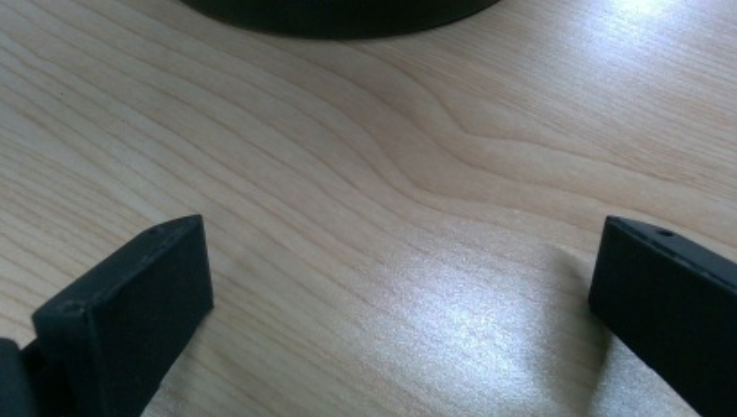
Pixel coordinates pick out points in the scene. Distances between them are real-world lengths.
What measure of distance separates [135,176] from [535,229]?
11.8 centimetres

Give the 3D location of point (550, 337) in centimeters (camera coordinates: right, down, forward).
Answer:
(4.5, 3.2, 9.7)

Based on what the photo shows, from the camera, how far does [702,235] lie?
4.32 inches

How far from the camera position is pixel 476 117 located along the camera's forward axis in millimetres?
125

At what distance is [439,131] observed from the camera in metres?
0.122

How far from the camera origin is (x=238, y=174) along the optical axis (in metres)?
0.115

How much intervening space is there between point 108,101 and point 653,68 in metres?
0.185

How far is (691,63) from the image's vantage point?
13.5 centimetres

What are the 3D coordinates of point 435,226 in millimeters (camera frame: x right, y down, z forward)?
(19, 5, 109)

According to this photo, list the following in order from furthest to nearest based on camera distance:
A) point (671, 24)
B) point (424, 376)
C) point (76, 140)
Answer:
point (671, 24) → point (76, 140) → point (424, 376)

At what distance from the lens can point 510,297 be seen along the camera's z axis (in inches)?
3.99

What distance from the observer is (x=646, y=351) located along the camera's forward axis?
0.074 metres

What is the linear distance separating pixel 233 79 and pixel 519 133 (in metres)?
0.095

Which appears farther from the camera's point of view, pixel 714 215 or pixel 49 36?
pixel 49 36

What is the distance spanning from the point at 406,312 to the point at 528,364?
0.104 feet

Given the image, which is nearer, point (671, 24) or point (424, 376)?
point (424, 376)

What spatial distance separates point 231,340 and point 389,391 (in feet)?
0.132

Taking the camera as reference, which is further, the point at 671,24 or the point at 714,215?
the point at 671,24

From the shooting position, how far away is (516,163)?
11.8 cm

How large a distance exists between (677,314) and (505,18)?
0.383ft

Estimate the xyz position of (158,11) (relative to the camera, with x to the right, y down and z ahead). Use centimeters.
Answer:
(-7.9, -7.4, 14.4)

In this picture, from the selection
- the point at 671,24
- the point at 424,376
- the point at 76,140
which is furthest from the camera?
the point at 671,24

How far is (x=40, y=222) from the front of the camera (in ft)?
0.355
